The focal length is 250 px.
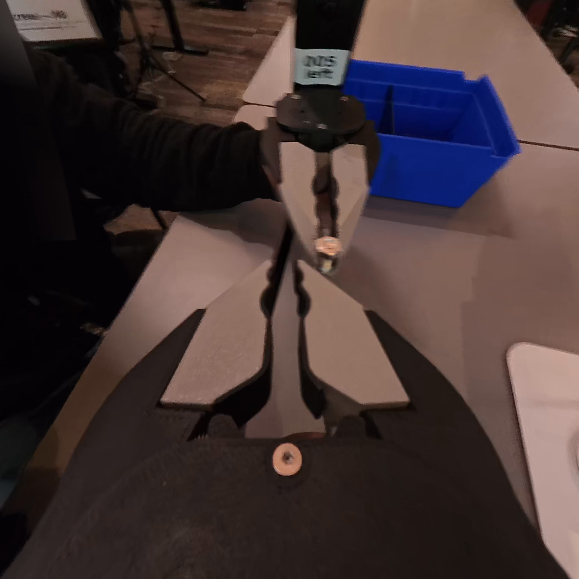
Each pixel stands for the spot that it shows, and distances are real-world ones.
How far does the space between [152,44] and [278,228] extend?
3.327 meters

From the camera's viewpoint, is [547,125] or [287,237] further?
[547,125]

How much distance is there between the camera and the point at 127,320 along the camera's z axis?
29.5 centimetres

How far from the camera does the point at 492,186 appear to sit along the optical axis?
0.431 m

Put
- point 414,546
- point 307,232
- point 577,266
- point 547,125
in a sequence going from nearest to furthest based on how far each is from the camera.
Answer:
point 414,546 → point 307,232 → point 577,266 → point 547,125

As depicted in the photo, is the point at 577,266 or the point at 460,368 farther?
the point at 577,266

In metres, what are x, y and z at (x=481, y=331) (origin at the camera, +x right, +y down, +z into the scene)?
(0.228, 0.050, 0.303)

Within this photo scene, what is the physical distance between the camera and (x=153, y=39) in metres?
2.464

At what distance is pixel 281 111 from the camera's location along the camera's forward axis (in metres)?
0.199

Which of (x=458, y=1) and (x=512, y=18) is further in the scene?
(x=458, y=1)

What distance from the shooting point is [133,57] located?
2.262m

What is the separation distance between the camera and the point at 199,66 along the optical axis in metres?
2.246

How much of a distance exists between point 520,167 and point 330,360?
1.994ft

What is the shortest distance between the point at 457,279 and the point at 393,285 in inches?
3.52

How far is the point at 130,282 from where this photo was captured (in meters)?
0.487

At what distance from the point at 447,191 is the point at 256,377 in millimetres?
425

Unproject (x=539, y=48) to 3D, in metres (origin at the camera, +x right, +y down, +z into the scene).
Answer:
(0.719, -0.695, 0.725)

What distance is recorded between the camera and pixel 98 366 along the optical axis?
0.885ft

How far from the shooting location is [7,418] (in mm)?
382

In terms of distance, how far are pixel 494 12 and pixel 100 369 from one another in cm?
151.8

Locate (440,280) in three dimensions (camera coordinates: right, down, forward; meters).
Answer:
(0.201, -0.013, 0.337)

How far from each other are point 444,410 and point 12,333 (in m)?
0.448

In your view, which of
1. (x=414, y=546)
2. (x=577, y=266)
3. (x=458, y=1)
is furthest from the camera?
(x=458, y=1)
